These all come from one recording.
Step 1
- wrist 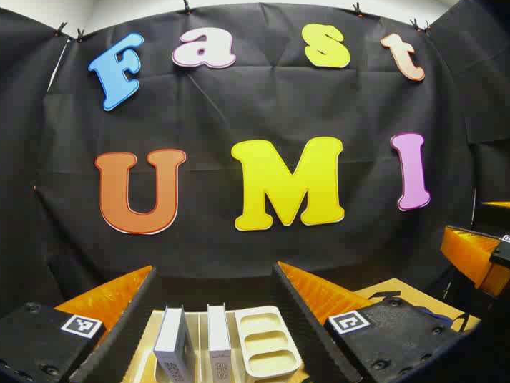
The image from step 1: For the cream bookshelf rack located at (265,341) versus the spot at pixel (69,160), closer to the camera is the cream bookshelf rack located at (265,341).
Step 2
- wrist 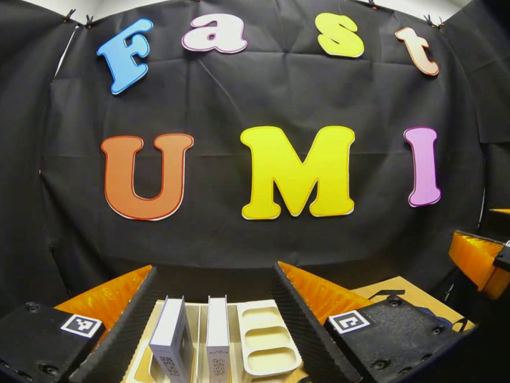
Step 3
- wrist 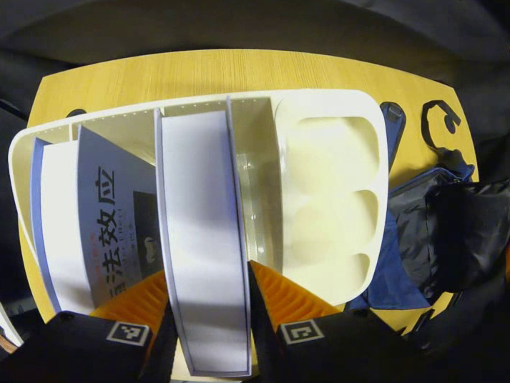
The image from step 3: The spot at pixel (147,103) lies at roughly 137 millimeters from the camera.
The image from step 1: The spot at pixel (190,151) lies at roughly 626 millimeters from the camera.
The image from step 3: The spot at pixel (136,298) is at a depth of 92 millimeters.
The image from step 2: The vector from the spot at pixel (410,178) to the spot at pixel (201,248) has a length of 713 millimeters.
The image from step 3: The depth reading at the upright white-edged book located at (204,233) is 102 millimeters.
